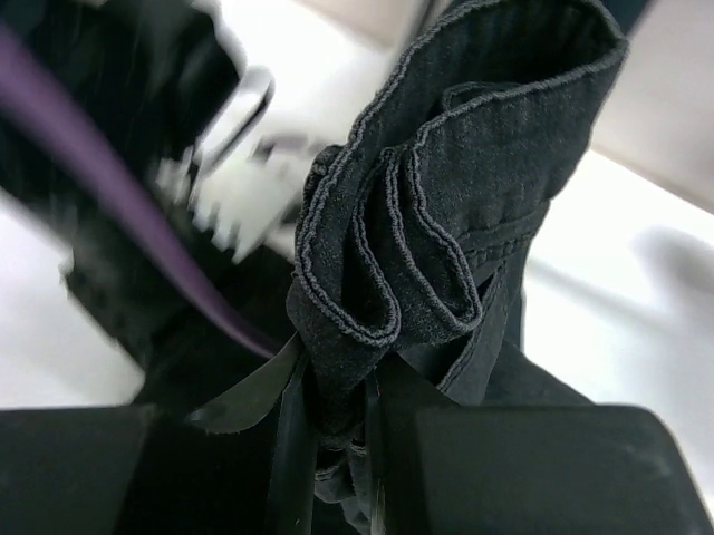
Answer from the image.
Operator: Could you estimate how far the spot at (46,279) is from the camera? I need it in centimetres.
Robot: 36 centimetres
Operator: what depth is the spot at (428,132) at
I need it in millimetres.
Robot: 111 millimetres
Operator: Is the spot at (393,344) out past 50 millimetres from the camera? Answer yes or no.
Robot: Yes
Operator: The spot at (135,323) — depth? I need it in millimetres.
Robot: 250 millimetres
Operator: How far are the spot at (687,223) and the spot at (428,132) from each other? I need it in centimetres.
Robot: 66 centimetres
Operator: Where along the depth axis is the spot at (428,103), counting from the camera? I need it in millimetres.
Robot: 125 millimetres
